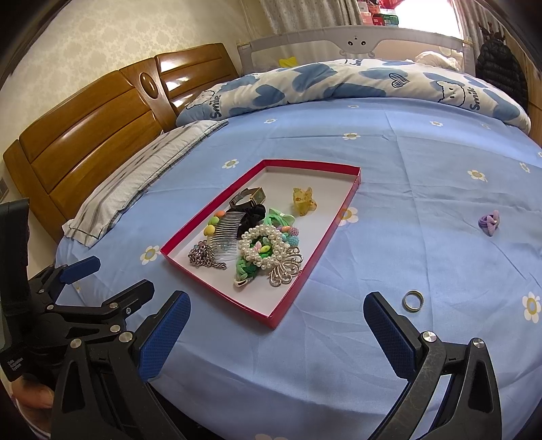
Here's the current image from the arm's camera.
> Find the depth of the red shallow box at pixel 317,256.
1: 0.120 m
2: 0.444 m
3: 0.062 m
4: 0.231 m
4
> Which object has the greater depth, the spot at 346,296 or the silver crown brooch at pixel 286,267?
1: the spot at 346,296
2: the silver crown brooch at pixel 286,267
2
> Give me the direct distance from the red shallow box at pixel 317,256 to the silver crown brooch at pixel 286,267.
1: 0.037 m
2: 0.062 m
1
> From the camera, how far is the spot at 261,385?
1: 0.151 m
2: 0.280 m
1
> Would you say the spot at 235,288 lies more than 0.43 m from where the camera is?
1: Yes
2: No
2
